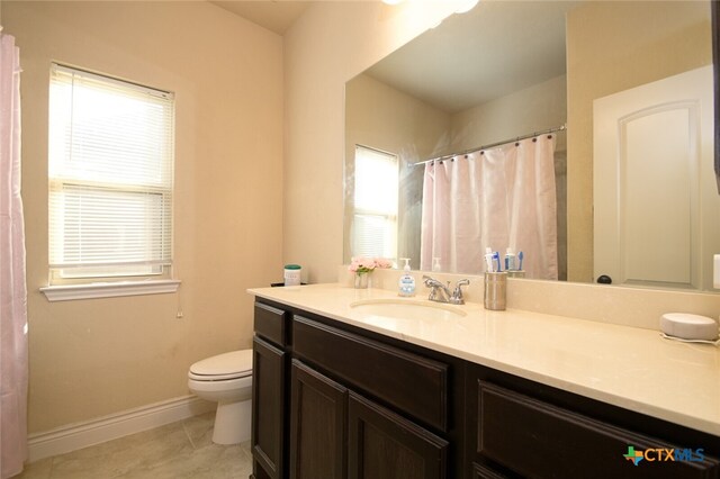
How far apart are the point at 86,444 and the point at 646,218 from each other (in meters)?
2.80

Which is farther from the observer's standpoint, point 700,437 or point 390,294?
point 390,294

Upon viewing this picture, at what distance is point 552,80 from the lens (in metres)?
1.09

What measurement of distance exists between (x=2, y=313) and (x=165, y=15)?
6.33 feet

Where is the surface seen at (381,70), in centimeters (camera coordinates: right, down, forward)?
(12, -91, 169)

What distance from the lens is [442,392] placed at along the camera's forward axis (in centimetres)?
72

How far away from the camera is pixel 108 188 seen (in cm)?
188

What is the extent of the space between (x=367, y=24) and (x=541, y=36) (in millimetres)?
1021

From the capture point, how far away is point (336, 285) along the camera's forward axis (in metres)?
1.84

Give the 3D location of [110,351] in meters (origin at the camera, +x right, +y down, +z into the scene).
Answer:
(-1.49, 0.67, 1.87)

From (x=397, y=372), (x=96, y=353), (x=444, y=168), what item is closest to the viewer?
(x=397, y=372)

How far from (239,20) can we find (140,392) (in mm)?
2649

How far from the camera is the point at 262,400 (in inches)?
57.4

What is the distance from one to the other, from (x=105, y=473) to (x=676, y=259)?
8.19 ft

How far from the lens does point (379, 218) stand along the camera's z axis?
1780mm

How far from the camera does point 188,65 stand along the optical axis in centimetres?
213

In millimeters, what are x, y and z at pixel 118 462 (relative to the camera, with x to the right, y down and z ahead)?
(-1265, 1170, 1646)

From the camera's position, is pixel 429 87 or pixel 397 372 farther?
pixel 429 87

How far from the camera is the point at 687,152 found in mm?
827

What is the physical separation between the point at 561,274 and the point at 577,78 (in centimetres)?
64

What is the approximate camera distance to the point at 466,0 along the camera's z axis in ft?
4.28

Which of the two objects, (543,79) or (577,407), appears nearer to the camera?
(577,407)

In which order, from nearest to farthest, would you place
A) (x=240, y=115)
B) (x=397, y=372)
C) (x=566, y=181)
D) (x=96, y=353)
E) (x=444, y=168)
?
1. (x=397, y=372)
2. (x=566, y=181)
3. (x=444, y=168)
4. (x=96, y=353)
5. (x=240, y=115)
